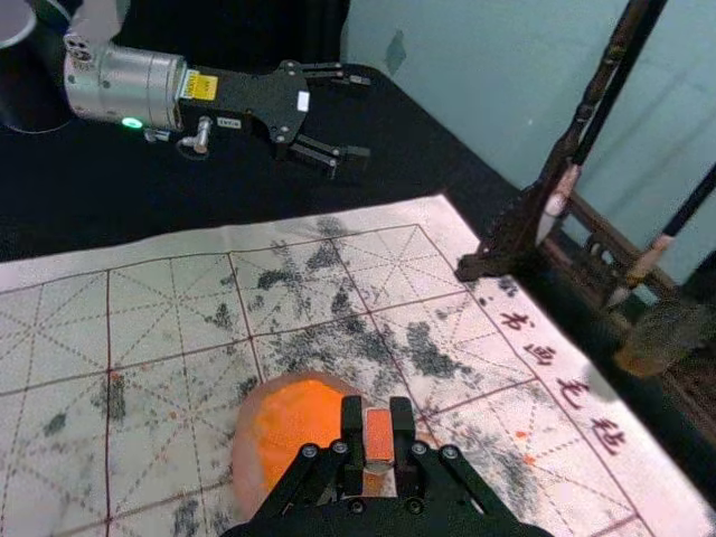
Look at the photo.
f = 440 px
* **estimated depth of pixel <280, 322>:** 14 in
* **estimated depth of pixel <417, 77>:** 27 in
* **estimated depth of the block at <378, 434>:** 6 in
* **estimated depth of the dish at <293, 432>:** 11 in
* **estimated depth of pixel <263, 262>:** 16 in
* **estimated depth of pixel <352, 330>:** 14 in
